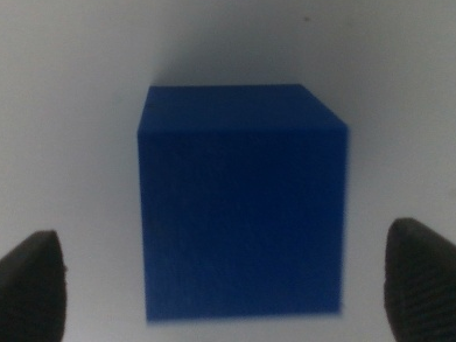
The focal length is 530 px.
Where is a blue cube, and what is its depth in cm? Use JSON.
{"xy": [240, 202], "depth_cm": 11.6}
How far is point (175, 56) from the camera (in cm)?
15.9
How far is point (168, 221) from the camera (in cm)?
11.5
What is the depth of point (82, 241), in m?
0.170
